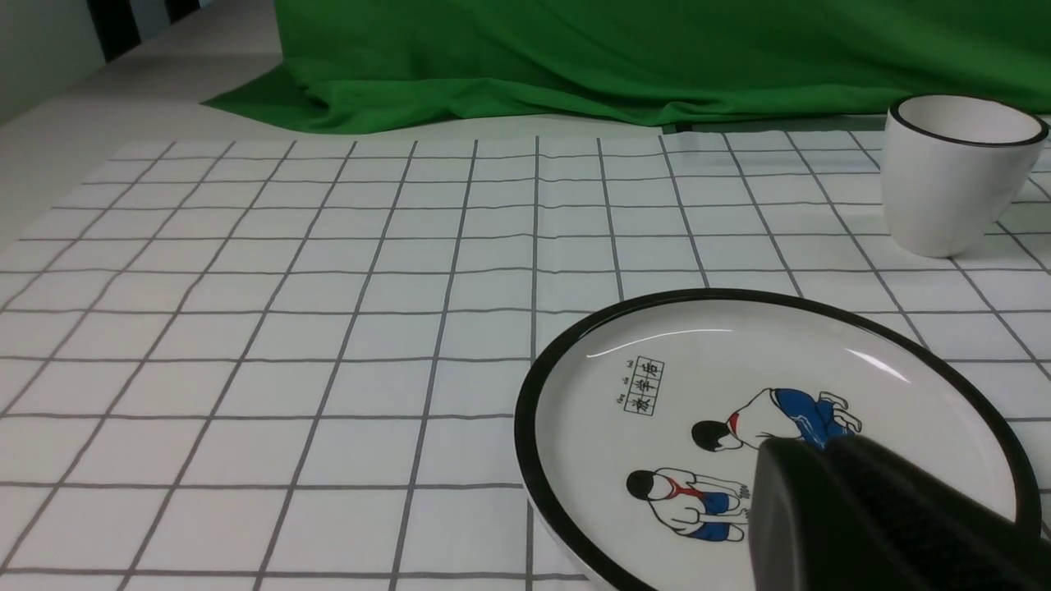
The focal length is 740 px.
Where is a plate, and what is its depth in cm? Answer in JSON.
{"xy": [695, 372], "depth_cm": 33.3}
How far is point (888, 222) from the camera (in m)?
0.433
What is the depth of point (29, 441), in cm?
31.3
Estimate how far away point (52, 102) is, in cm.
65.4
